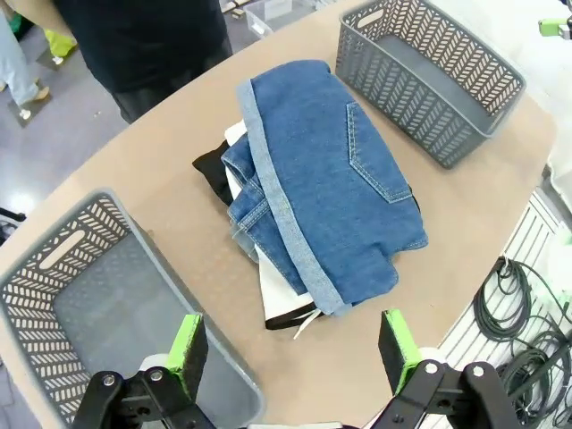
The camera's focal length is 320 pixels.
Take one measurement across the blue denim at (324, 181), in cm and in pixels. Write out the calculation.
Real span ≈ 22.2 cm
Opposite edges: (234, 232), (387, 147)
Span in the image = √((387 − 234)² + (232 − 147)²) = 175 px
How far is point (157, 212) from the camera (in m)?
0.456
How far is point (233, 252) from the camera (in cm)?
44.2
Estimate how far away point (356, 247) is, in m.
0.332
